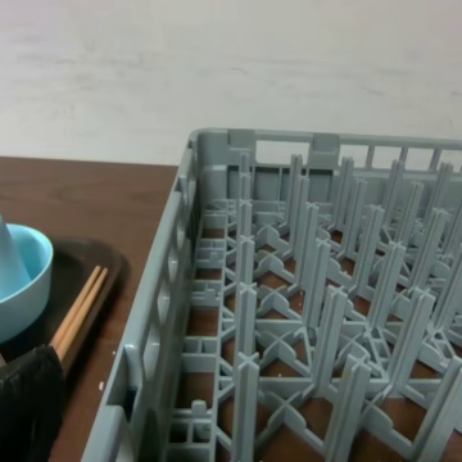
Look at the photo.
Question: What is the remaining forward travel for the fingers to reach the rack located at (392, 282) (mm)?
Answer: 192 mm from the fingertips.

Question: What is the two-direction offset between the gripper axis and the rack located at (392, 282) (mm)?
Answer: Move 97 mm right and 93 mm down.

